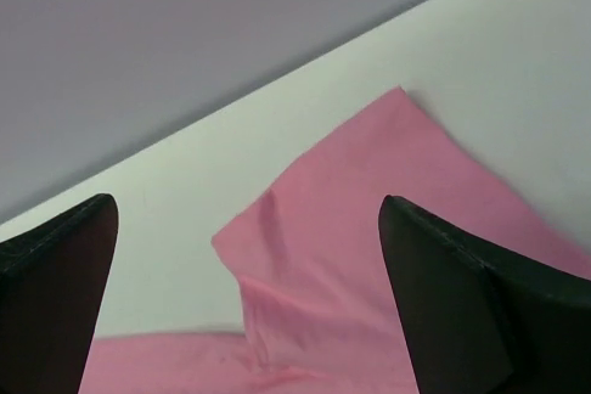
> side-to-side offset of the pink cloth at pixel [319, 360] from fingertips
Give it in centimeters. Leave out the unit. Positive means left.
-4.7
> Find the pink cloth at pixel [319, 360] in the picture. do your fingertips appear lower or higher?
higher
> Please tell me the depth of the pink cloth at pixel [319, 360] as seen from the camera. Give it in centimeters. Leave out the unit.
29.8
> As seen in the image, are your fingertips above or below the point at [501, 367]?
above
